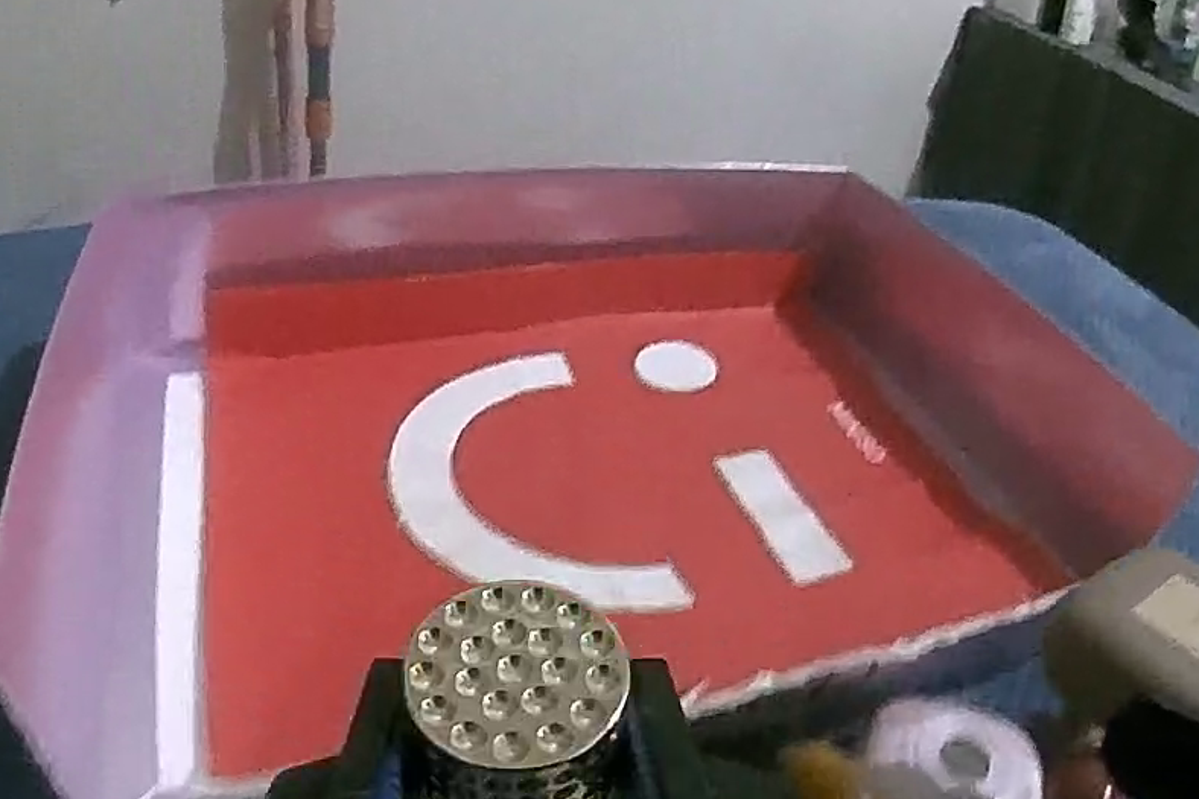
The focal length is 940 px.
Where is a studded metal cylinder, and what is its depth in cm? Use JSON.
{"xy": [516, 676], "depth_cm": 10.5}
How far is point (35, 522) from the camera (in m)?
0.19
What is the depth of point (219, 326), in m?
0.35
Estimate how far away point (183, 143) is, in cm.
118.9
